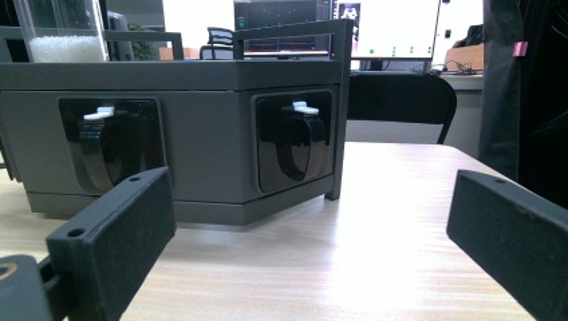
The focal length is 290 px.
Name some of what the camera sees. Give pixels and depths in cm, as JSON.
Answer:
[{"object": "white-filled jar", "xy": [63, 36], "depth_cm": 19.1}]

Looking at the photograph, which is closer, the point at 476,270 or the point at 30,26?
the point at 476,270

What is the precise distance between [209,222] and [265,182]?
0.04 metres

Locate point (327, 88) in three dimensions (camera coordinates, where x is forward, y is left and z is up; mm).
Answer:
(197, -30, 48)

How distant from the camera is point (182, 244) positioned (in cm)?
17.9

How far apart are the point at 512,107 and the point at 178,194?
144.6 centimetres

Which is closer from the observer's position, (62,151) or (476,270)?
(476,270)

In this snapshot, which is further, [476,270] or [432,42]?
[432,42]

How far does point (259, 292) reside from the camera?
14.1cm

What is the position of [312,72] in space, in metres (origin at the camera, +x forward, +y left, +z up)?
(0.186, -0.019, 0.056)

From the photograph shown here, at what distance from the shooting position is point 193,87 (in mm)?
160

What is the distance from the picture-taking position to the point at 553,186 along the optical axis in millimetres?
1194

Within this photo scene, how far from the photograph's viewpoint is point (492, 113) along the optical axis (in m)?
1.22

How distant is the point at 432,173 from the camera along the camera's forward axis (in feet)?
1.02

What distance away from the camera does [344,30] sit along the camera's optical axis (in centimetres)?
19.1

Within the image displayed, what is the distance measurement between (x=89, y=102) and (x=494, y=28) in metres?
1.55

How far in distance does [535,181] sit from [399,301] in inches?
59.22

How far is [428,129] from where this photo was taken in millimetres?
900
